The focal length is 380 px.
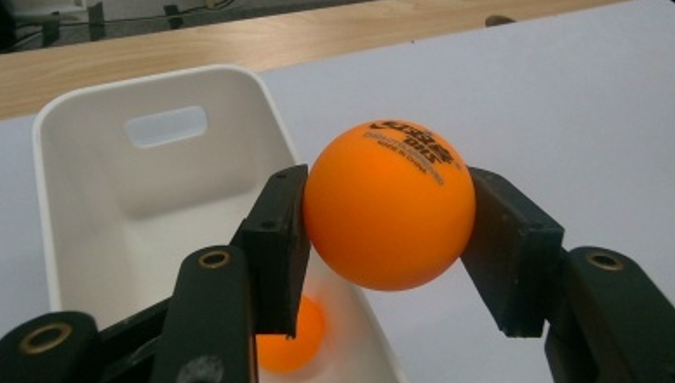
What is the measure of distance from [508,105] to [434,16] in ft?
0.550

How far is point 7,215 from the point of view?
0.240 meters

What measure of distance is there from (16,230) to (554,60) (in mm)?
481

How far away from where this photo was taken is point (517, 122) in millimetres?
333

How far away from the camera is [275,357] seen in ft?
0.603

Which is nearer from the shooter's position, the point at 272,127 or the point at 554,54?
the point at 272,127

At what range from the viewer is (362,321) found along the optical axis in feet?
0.454

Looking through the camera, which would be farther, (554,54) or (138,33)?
(138,33)

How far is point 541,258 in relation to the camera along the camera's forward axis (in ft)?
0.239

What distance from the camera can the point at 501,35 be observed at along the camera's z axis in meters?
0.402

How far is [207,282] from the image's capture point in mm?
66

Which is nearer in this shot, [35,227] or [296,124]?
[35,227]

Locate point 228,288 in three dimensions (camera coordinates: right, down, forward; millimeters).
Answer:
(-19, 17, 65)

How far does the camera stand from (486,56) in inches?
14.91

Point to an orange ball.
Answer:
[301, 343]

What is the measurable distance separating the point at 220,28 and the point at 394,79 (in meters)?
0.189

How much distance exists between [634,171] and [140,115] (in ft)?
1.240

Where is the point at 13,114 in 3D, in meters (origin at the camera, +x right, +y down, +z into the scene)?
(-0.262, -0.063, 0.308)
